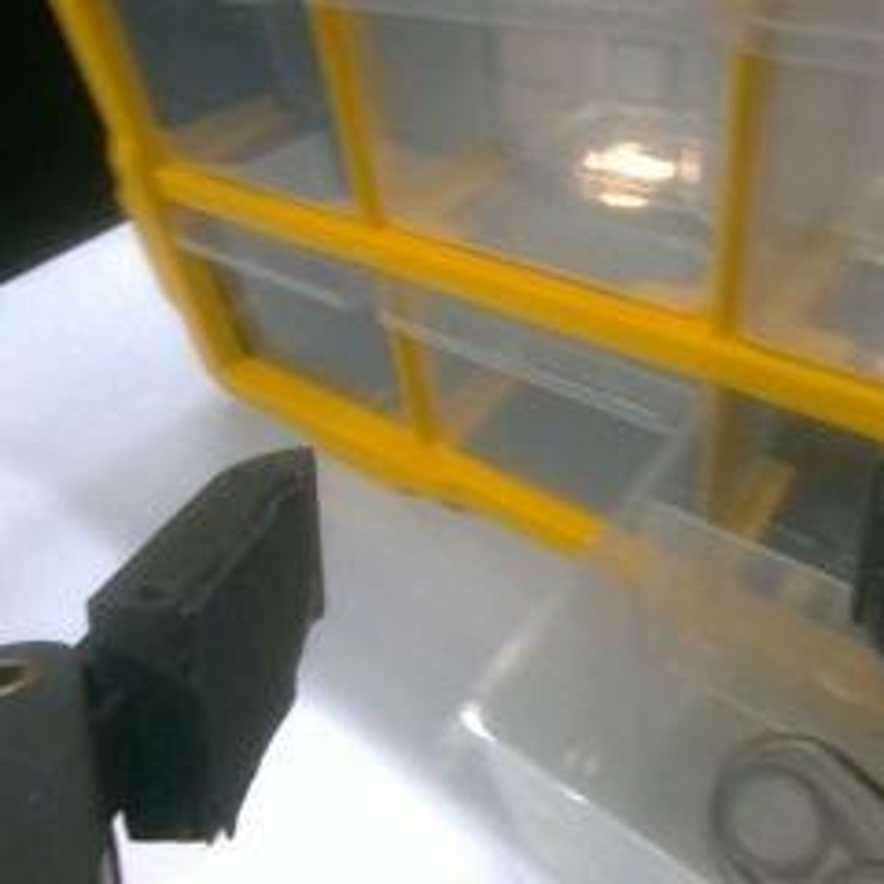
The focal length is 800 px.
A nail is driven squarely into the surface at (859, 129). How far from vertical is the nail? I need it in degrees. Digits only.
89
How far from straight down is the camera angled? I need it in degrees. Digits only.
48
